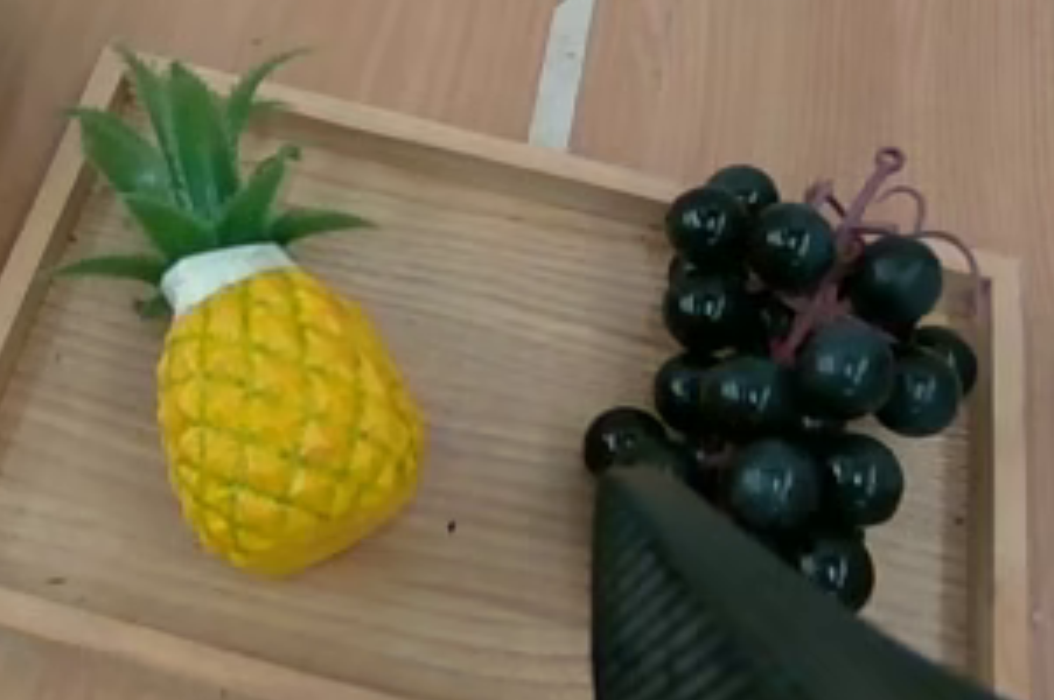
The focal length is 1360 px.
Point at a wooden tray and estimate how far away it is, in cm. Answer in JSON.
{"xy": [505, 271], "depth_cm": 37.1}
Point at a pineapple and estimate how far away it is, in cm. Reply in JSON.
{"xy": [285, 411], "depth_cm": 28.6}
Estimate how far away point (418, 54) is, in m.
0.42
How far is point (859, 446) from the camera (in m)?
0.30
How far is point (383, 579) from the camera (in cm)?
32.5
